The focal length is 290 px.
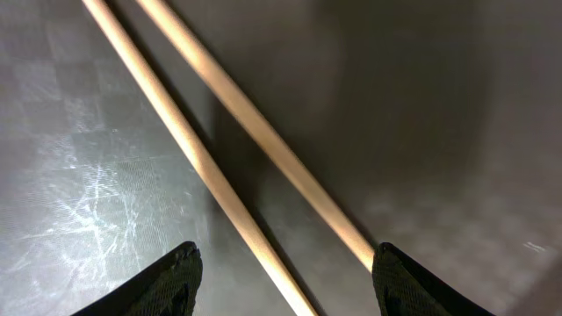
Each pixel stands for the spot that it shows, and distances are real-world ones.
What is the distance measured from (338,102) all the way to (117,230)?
102 millimetres

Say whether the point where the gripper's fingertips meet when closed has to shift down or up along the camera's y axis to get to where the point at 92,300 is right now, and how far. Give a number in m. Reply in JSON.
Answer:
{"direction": "down", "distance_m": 0.025}

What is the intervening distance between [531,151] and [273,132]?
13.0 centimetres

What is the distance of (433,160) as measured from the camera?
0.131 metres

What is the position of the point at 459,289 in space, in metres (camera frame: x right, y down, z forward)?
(0.095, 0.070, 0.151)

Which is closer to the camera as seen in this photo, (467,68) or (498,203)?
(467,68)

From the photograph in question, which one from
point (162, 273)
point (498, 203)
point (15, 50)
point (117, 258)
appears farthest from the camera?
point (498, 203)

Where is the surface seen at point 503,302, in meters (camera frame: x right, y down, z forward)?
(0.124, 0.081, 0.158)

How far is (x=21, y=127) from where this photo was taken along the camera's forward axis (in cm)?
9.8

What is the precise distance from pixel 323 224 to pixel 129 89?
9.5 centimetres

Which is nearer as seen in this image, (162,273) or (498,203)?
(162,273)

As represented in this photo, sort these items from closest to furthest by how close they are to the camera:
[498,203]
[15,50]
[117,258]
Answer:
[15,50]
[117,258]
[498,203]

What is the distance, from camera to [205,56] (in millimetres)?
101

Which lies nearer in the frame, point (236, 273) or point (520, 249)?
point (236, 273)

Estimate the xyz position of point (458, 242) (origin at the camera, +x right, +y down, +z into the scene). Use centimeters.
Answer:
(9.0, 4.3, 14.4)

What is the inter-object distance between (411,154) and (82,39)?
13.6cm

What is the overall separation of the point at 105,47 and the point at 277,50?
0.060 m

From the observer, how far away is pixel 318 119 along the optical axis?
4.58 inches

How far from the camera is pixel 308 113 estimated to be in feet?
0.377

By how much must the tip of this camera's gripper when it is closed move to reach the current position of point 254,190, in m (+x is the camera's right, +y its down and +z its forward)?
(-0.011, -0.021, 0.023)

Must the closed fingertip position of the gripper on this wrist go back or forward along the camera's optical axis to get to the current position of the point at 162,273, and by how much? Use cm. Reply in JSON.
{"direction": "back", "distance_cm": 2.3}

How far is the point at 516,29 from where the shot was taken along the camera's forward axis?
12.4 cm

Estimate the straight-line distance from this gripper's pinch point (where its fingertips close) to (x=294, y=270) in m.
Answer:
0.039

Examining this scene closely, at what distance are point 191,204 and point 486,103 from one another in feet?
0.452

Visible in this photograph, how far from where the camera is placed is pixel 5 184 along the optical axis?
0.101m

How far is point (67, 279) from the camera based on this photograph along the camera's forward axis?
113 millimetres

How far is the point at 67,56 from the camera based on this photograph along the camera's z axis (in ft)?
0.315
